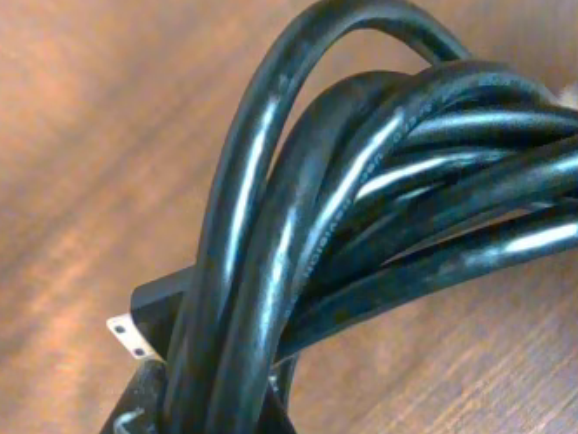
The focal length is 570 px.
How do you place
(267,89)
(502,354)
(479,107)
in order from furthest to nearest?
(502,354) → (479,107) → (267,89)

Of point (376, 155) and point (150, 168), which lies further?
point (150, 168)

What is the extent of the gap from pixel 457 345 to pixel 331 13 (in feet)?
0.44

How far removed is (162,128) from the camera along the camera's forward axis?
20.1 centimetres

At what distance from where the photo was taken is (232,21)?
20.3cm

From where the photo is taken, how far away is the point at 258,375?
0.07 meters

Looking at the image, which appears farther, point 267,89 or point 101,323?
point 101,323

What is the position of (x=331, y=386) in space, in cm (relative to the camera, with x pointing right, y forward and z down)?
(1.3, 19.2, 5.5)

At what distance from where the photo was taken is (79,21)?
0.677 feet

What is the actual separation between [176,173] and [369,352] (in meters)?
0.09

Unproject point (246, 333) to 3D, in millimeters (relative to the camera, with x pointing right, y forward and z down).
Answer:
(-5, 70, 14)

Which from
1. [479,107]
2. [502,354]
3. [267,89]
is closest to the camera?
[267,89]

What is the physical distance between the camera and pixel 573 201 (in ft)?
0.32

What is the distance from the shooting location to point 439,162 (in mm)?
94

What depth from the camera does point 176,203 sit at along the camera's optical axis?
19.9cm

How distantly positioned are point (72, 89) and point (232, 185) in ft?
0.52

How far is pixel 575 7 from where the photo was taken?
0.649 feet

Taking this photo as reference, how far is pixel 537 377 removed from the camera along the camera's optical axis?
18.9cm

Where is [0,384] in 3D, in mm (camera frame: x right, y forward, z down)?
(-105, 196, 61)

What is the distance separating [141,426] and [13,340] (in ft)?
0.51

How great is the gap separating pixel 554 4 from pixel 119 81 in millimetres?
153

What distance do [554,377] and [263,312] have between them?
0.494 ft

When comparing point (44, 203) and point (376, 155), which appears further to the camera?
point (44, 203)
